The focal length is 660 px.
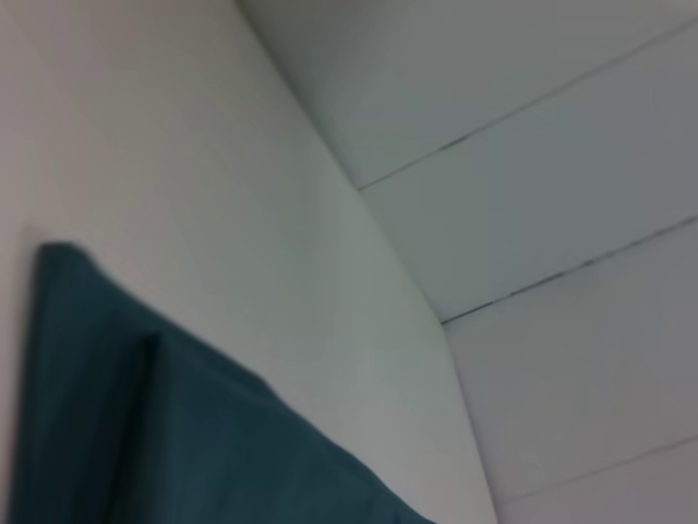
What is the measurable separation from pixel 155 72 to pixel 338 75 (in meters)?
0.465

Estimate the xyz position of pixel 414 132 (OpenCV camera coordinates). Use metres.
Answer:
(0.113, -0.206, 1.024)

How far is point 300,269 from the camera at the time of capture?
640 millimetres

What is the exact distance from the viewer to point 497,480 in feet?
3.570

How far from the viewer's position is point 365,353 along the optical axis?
72.9 cm

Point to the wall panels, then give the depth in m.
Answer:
[567, 218], 1.178 m

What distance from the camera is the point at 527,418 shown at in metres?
1.129

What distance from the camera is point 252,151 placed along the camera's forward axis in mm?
658

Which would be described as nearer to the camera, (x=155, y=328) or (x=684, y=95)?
(x=155, y=328)

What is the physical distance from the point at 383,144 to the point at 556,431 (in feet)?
1.779

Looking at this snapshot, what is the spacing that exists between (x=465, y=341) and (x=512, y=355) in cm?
10.3

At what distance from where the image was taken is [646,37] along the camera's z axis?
970mm

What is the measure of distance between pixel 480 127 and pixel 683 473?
22.91 inches

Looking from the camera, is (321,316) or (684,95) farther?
(684,95)

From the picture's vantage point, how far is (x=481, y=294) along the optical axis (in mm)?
1289

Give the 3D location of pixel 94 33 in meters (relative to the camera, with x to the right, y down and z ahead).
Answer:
(-0.168, -0.158, 0.455)

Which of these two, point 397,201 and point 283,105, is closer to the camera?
point 283,105

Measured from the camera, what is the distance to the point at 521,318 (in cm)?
125.6
